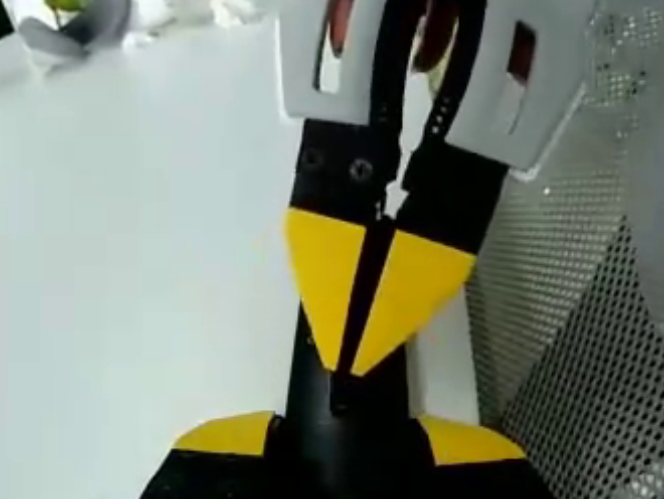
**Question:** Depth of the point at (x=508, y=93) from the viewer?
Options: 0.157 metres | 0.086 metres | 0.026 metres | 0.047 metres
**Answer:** 0.086 metres

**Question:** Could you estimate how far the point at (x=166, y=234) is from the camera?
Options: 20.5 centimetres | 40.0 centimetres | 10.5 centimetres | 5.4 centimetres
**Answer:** 20.5 centimetres

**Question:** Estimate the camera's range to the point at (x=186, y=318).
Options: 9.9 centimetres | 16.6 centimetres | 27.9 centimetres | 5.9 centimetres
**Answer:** 16.6 centimetres

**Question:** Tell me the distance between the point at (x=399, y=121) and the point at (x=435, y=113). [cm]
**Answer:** 0.9 centimetres

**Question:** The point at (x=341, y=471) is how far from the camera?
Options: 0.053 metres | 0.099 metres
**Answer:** 0.099 metres

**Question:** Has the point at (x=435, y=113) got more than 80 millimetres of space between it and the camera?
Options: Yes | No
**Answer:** Yes

